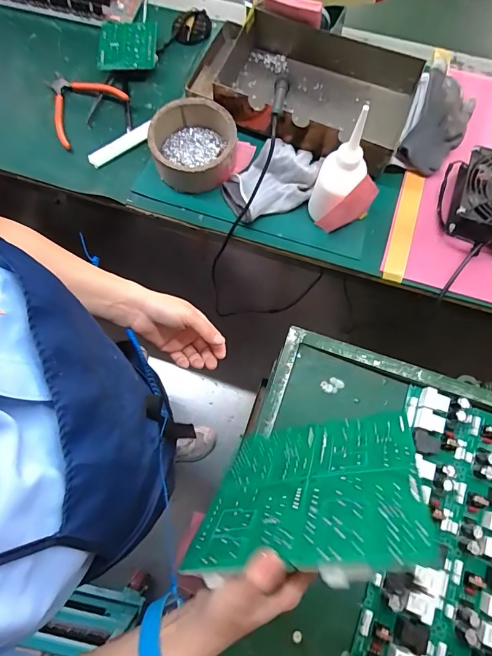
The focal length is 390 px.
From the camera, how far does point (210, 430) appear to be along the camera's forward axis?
1.186 m

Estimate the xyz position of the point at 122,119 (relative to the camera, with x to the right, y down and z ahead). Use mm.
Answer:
(-194, -326, 605)

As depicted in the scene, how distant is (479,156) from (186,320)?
473 mm

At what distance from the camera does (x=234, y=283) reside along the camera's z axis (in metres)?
1.313

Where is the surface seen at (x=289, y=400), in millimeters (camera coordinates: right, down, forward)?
(60, 100, 534)

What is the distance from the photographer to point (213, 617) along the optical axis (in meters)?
0.273

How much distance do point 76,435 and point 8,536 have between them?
0.209 ft

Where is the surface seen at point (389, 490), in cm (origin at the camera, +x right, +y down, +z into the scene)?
(11.0, 12.4, 29.5)

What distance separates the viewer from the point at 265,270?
1.314 m

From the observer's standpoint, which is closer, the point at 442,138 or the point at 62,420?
the point at 62,420

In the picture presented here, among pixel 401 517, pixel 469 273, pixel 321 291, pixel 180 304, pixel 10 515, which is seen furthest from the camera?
pixel 321 291

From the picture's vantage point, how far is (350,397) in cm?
55.5

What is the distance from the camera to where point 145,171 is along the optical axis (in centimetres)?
58.8

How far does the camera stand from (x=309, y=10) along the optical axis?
55.6cm

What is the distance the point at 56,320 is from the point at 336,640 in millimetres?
497

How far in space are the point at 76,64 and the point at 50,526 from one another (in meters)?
0.715

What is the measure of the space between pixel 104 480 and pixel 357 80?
26.38 inches

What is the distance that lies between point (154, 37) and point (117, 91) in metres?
0.123

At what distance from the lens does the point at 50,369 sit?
0.812 ft

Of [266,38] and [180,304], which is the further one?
[266,38]

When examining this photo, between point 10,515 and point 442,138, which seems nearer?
point 10,515

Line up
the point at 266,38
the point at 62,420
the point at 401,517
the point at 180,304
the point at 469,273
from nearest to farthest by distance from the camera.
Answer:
the point at 62,420
the point at 401,517
the point at 180,304
the point at 469,273
the point at 266,38

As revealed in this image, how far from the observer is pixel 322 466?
0.352 meters
